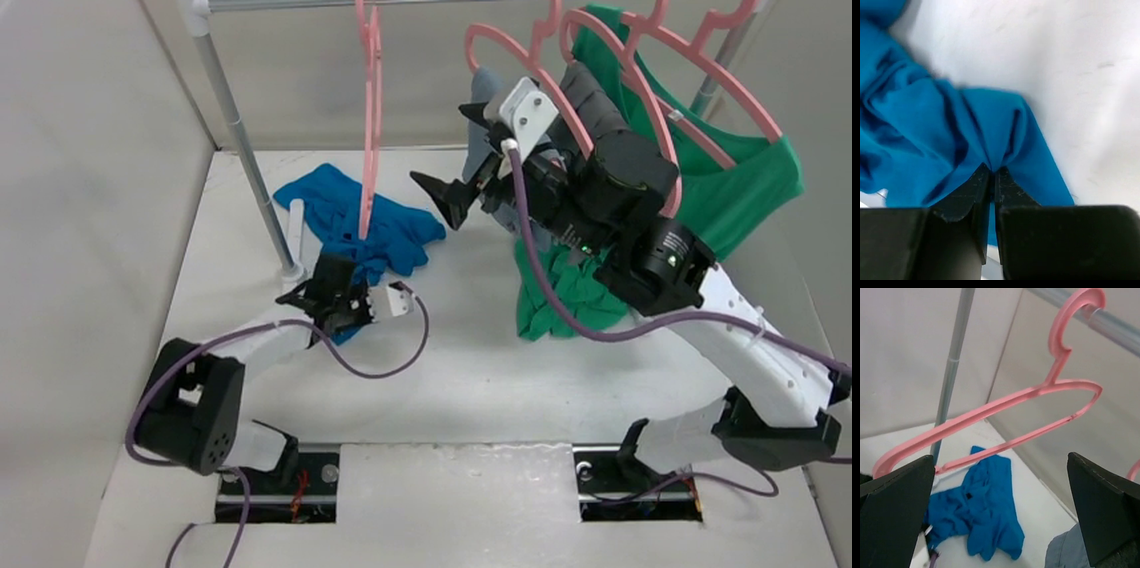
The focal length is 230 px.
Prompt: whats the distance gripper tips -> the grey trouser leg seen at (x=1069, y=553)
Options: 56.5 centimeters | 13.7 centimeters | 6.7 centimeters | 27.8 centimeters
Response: 27.8 centimeters

